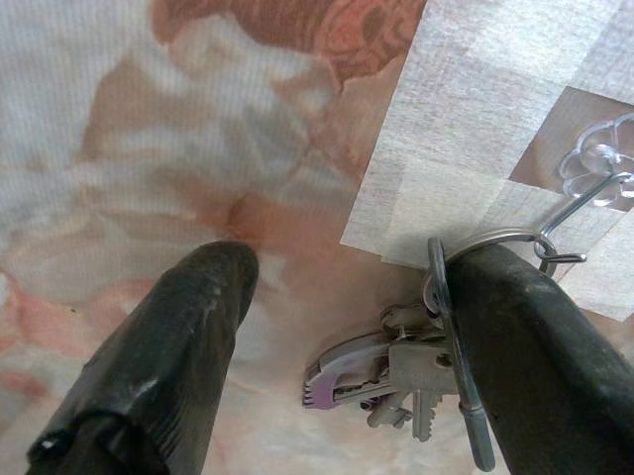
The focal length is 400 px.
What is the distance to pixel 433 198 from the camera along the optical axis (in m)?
0.097

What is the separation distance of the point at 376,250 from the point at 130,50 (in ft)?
0.241

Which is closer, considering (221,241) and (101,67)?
(101,67)

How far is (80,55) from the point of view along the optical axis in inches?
3.15

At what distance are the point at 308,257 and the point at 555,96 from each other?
69 millimetres

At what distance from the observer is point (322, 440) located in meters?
0.170

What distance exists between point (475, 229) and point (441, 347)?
1.37 inches

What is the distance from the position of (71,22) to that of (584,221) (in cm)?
12.3

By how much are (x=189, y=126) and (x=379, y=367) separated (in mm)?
94

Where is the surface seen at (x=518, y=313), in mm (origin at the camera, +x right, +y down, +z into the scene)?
(35, 14, 68)

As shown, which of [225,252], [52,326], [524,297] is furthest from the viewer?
[52,326]

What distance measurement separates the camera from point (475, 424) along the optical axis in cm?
9.9

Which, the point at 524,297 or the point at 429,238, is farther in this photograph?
the point at 429,238

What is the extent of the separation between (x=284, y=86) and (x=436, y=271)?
5.8 centimetres

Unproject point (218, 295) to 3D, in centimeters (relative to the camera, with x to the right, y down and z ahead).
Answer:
(-1.9, 1.2, 7.6)

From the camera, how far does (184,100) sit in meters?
0.085

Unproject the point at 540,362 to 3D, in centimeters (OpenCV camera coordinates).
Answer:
(3.5, 2.0, 6.1)

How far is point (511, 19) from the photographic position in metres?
0.073

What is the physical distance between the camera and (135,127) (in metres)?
0.088

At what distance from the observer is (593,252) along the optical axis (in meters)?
0.104

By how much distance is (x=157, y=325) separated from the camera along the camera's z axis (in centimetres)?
6.2

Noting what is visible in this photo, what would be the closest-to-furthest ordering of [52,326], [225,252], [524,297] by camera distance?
[524,297] → [225,252] → [52,326]

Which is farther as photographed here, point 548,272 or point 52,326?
point 52,326
